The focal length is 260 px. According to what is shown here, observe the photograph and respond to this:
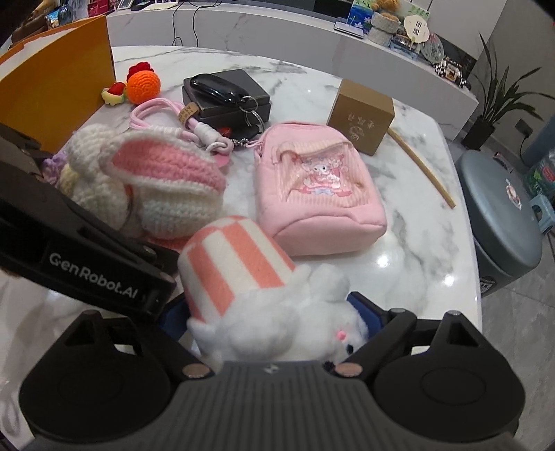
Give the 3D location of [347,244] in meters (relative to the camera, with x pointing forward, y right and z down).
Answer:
(0.195, 0.057, 0.008)

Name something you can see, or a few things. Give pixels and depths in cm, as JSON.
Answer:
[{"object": "pink mini backpack", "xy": [319, 194], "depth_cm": 19.6}, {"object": "striped hat", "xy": [243, 274], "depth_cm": 10.5}]

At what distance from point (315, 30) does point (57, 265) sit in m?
1.294

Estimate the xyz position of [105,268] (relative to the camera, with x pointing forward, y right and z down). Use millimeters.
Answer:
(82, -62, 13)

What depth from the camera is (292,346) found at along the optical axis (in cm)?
9.1

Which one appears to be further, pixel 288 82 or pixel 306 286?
pixel 288 82

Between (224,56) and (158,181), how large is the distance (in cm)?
38.4

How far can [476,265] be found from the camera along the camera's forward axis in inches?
9.16

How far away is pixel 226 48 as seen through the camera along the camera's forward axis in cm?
107.7

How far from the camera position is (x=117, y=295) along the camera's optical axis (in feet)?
0.287

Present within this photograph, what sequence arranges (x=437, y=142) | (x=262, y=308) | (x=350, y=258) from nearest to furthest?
(x=262, y=308), (x=350, y=258), (x=437, y=142)

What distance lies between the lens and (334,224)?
0.592 feet

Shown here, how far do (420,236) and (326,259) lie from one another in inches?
4.52

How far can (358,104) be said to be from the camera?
0.742 ft

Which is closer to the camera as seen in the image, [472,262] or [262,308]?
[262,308]

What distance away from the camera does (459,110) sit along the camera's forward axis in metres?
0.979

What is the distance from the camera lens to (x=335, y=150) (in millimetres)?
206

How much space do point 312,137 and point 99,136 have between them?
6.67 inches
